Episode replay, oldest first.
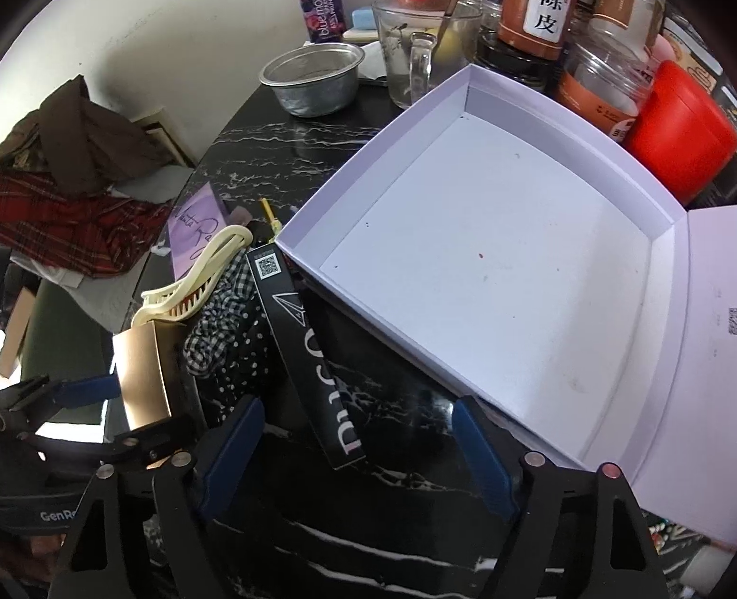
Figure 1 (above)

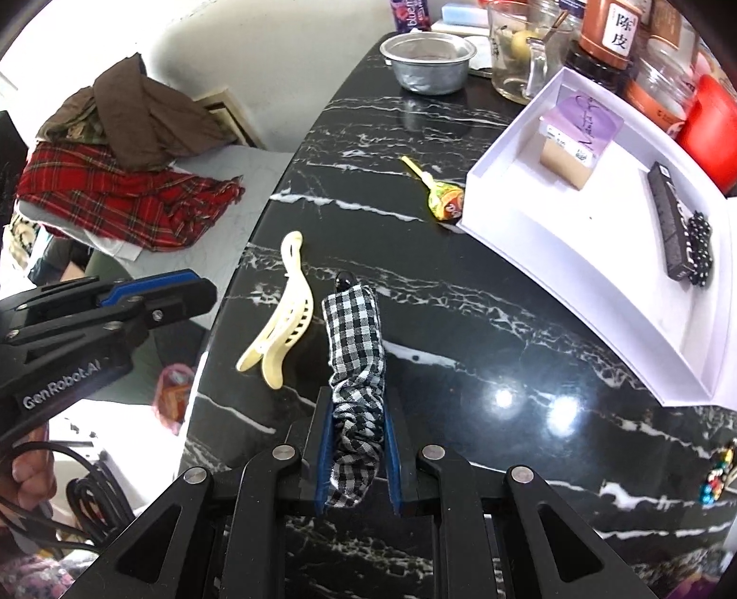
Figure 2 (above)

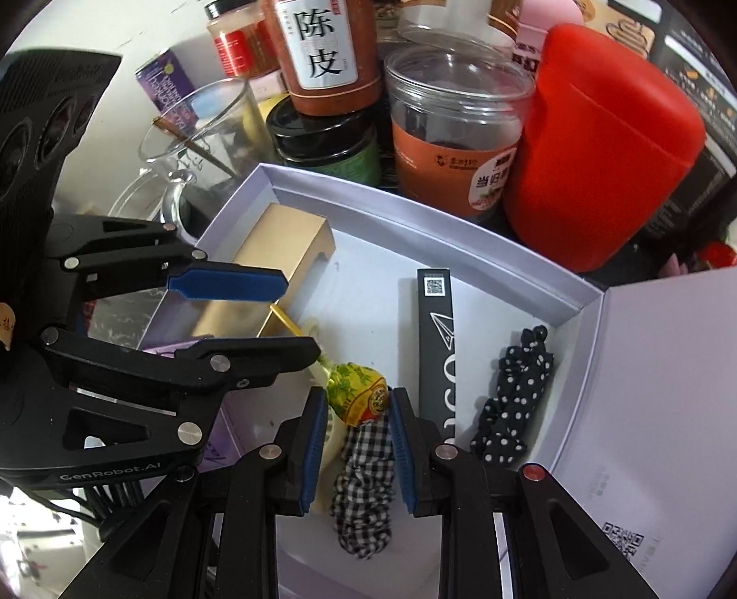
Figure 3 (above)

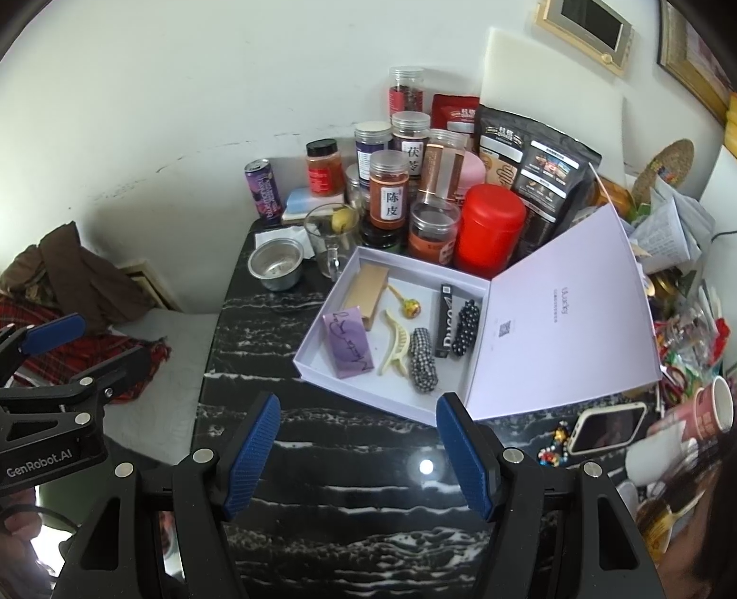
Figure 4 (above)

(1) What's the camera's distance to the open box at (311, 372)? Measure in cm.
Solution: 35.9 cm
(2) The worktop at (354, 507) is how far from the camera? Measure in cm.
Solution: 29.3 cm
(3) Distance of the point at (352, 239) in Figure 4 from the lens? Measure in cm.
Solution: 44.8 cm
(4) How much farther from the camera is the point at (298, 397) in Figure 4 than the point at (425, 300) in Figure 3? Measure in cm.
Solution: 23.1 cm
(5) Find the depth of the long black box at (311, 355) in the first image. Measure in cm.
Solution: 13.5 cm
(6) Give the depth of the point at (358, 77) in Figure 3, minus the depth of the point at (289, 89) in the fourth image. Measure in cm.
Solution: -29.9 cm
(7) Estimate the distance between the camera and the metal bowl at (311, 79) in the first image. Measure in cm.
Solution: 18.4 cm
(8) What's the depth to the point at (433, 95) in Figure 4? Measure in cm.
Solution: 42.6 cm
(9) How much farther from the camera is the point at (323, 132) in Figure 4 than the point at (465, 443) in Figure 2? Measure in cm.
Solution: 34.4 cm
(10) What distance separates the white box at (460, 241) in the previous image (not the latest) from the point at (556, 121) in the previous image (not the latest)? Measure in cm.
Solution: 8.7 cm
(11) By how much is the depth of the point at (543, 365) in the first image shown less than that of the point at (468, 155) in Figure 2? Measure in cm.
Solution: 6.9 cm
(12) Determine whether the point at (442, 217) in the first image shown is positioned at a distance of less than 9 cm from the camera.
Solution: no
